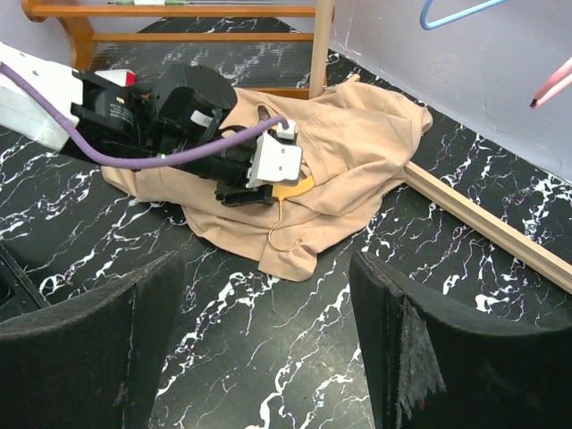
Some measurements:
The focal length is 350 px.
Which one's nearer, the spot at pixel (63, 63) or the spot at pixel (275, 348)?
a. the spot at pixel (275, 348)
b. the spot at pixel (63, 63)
a.
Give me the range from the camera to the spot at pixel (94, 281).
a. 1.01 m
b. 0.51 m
b.
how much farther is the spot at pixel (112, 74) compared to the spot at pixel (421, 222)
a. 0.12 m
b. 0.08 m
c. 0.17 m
a.
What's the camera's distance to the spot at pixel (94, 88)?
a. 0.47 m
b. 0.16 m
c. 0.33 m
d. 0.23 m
c.
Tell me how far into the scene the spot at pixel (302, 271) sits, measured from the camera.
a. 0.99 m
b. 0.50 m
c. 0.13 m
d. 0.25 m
b.
